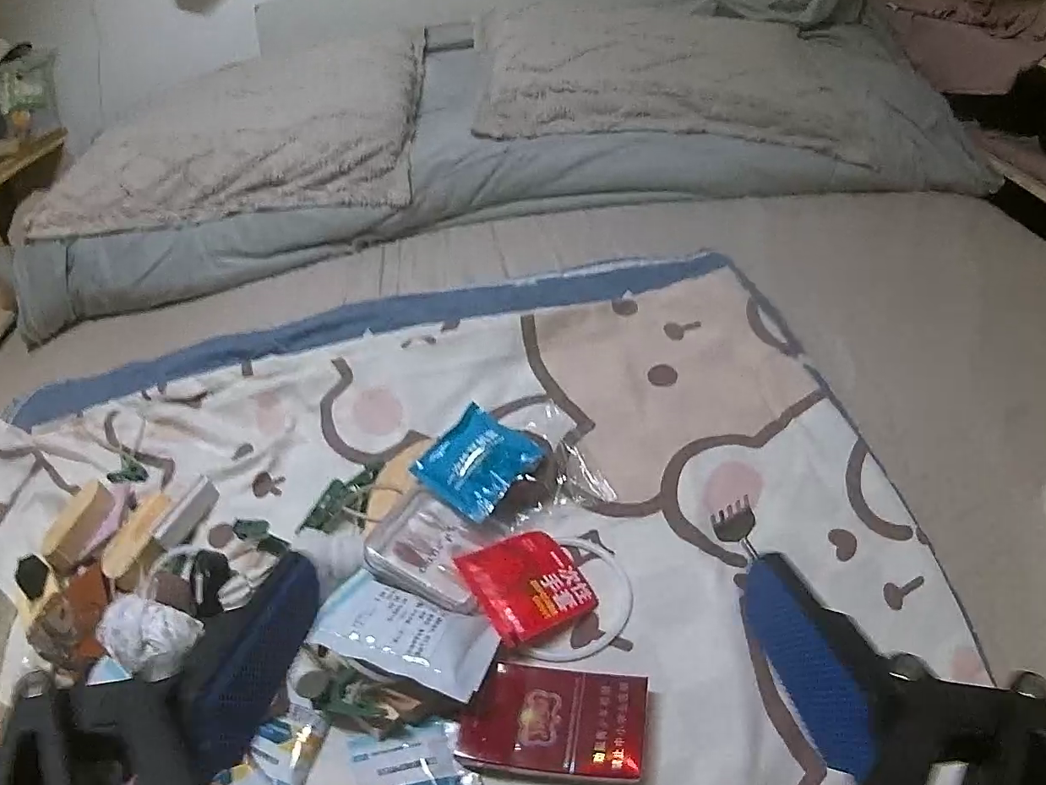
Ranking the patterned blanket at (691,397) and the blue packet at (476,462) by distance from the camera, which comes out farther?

Given the patterned blanket at (691,397) and the blue packet at (476,462), the farther one from the lens is the patterned blanket.

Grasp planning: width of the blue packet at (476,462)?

From the image, the width of the blue packet at (476,462) is estimated at 6.3 cm.

